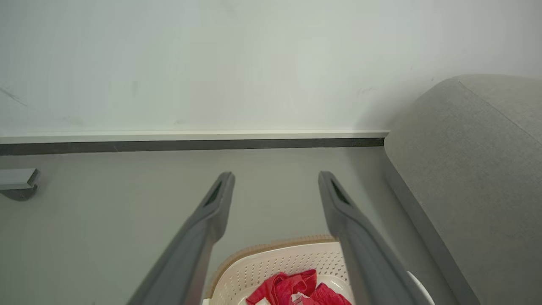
Let me know the depth of the wall at x=254, y=63.
a) 16.6 cm
b) 27.6 cm
c) 46.2 cm
c
Let me know the depth of pixel x=253, y=178.
a) 18.4 cm
b) 57.6 cm
c) 32.5 cm
d) 10.4 cm
b
Let me know the depth of pixel x=379, y=196.
a) 105.5 cm
b) 59.2 cm
b
Let me know the depth of pixel x=457, y=250.
a) 7.7 cm
b) 37.0 cm
c) 3.5 cm
d) 16.9 cm
b
Let me know the depth of pixel x=113, y=267.
a) 142.2 cm
b) 38.7 cm
c) 59.7 cm
d) 92.2 cm
b
Let me know the depth of pixel x=340, y=167.
a) 65.0 cm
b) 36.5 cm
a
Tell me the distance from the camera to pixel x=323, y=85.
a) 105.2 cm
b) 53.2 cm
b
Judge whether pixel x=278, y=199 lies more than 73 cm away from the camera.
a) No
b) Yes
a
